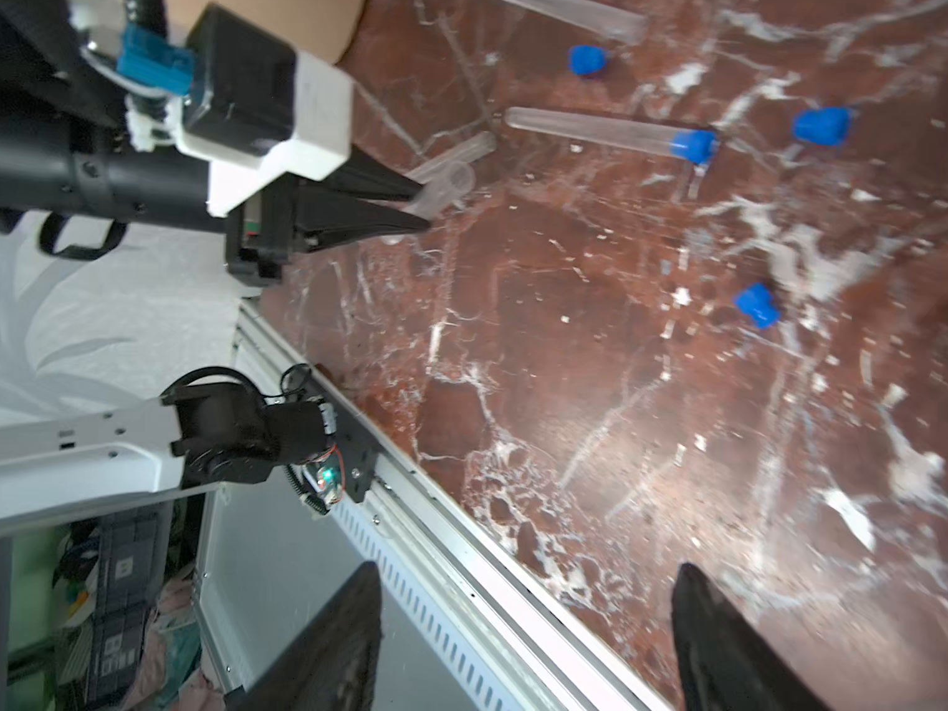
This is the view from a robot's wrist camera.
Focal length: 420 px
You point straight at the blue stopper at (821, 125) after moving 14.2 cm to the right and 8.4 cm up.
Looking through the camera, the bare tube at (618, 23) is about 28.1 cm away.
Ignoring sideways offset, the blue stopper at (821, 125) is ahead of the fingertips along the approach axis by 16.3 cm.
The in-plane displacement between the gripper axis and the bare tube at (618, 23) amounts to 6.1 cm to the right and 13.9 cm up.
